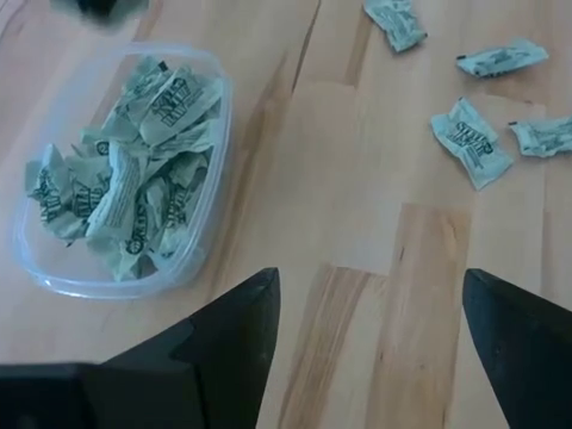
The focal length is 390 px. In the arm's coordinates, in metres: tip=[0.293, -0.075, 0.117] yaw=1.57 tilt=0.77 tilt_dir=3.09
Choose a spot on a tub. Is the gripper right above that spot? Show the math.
Tub: pixel (122, 179)
Going straight down, the gripper lands at: (346, 335)
Offset right in the picture ≈ -0.115 m
Offset up in the picture ≈ 0.068 m
Picture right, in the arm's axes = (cos(yaw), sin(yaw)) = (cos(1.57), sin(1.57)) = (0.001, 1.000)
Picture up, in the arm's axes = (-sin(yaw), cos(yaw)) = (-1.000, 0.001)
Move = offset right × picture right + offset up × picture up = -0.115 × (0.001, 1.000) + 0.068 × (-1.000, 0.001) = (-0.068, -0.115) m
New position = tip + move = (0.293, -0.075) + (-0.068, -0.115) = (0.225, -0.190) m
Distance to move = √((-0.068)² + (-0.115)²) = 0.134 m
Lined up (within 0.02 m)? 0.134 ≥ 0.02, so no
